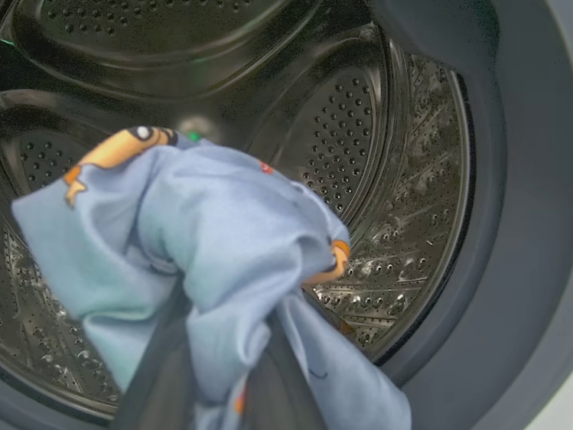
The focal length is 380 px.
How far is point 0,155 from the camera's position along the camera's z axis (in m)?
0.326

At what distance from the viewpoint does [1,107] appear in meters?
0.321

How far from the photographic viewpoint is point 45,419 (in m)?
0.206

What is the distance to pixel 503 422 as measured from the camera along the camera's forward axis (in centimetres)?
17.7

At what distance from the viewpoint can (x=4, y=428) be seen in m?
0.181

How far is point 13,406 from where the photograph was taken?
7.56 inches
